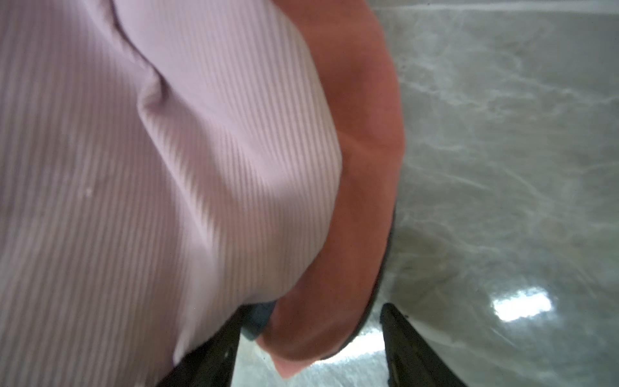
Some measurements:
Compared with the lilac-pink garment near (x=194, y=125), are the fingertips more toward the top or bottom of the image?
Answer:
The fingertips are closer to the bottom edge than the lilac-pink garment near (x=194, y=125).
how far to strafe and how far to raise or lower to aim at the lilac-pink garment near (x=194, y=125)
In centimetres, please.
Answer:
Slide 3.4 cm to the left and 7.5 cm up.
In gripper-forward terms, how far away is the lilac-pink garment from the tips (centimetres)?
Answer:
That'd be 0.7 cm.
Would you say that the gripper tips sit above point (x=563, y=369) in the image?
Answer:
Yes.
